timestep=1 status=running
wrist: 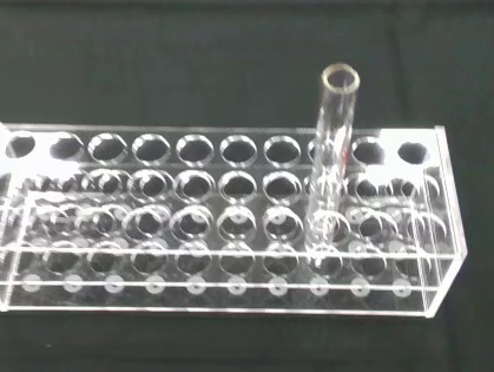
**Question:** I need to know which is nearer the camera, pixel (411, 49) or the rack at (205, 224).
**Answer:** The rack at (205, 224).

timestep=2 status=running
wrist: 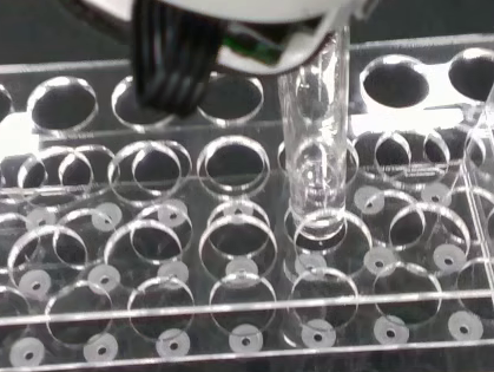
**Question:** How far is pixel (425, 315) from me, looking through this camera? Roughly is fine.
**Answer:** Approximately 234 millimetres.

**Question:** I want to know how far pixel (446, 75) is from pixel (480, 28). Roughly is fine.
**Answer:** Approximately 119 millimetres.

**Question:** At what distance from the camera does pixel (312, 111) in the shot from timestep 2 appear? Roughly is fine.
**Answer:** Approximately 180 millimetres.

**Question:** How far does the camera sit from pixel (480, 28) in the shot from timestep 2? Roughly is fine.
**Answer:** Approximately 312 millimetres.

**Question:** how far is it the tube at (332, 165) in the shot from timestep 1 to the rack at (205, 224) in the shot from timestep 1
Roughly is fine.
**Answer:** Approximately 78 millimetres.

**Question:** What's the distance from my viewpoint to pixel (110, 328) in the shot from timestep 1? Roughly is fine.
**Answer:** Approximately 404 millimetres.

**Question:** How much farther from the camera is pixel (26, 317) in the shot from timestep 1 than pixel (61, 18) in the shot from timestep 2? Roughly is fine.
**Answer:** 87 millimetres.

